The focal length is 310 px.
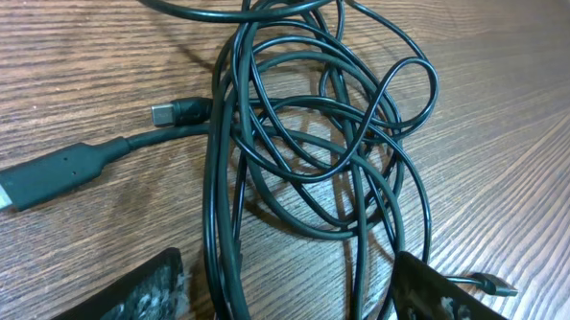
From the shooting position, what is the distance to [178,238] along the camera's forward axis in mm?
114

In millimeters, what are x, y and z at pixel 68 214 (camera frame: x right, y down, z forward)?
(-69, 17, 100)

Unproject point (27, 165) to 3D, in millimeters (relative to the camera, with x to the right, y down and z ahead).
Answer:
(-77, 2, 93)

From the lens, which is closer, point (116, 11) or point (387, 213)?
point (116, 11)

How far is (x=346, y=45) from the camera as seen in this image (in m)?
0.195

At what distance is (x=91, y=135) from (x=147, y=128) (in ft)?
0.061

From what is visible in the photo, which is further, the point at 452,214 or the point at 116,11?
the point at 452,214

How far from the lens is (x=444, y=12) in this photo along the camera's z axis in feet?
0.924

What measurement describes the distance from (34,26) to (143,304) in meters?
0.106

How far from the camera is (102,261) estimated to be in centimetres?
10.1

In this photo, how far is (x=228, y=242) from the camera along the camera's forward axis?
9.2cm

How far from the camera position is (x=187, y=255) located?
11.3cm

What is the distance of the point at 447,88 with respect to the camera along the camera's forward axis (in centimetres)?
24.1

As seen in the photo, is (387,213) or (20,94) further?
(387,213)

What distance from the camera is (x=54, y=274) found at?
0.094 m

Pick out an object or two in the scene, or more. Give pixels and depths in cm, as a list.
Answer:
- small plug (167, 112): 12.2 cm

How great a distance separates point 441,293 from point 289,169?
76 mm

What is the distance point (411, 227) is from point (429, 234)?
1.0cm
